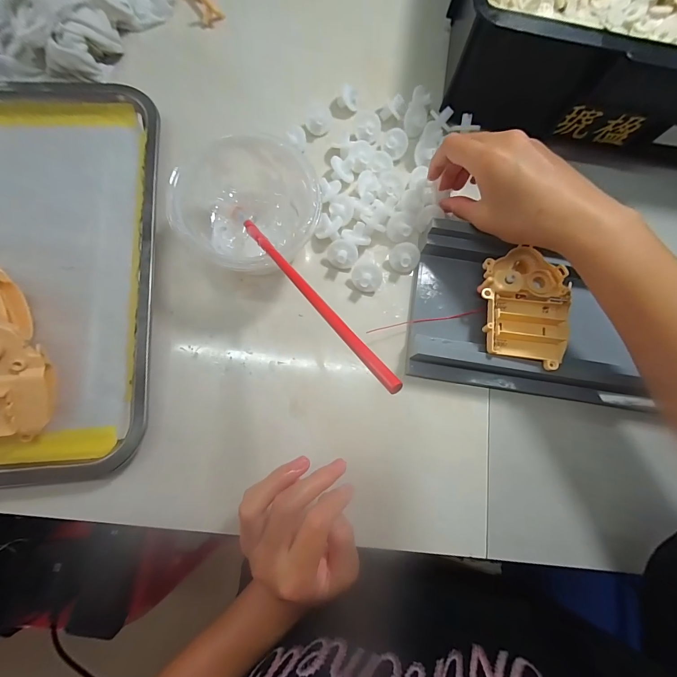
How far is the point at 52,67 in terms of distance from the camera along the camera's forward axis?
304mm

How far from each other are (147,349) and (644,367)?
0.375m

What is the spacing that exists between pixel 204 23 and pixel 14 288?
1.105ft

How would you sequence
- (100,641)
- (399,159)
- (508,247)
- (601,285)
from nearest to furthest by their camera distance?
(601,285) → (508,247) → (399,159) → (100,641)

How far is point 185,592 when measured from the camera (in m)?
0.580

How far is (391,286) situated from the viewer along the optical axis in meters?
0.304

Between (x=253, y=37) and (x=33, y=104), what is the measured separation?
0.235 metres

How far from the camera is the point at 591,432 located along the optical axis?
11.50 inches

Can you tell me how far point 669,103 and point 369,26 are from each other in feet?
1.024

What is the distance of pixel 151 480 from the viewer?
0.842 ft

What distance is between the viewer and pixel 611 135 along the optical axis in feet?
1.074

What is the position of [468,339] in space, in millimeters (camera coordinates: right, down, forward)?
(114, 1, 276)

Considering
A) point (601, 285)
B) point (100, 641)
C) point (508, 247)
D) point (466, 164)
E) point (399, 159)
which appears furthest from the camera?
point (100, 641)

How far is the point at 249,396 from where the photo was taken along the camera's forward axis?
272 mm

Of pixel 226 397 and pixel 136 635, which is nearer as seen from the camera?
pixel 226 397

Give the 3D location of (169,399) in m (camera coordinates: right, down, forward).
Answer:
(-0.139, 0.050, 0.259)

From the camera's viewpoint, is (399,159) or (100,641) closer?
(399,159)

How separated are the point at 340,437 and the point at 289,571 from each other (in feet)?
0.350

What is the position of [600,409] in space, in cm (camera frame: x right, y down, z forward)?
(24.3, 6.6, 29.2)

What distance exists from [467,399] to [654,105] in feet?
1.032

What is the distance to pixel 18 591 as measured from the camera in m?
0.456

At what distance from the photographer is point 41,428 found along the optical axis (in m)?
0.247

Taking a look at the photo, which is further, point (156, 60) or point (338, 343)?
point (156, 60)
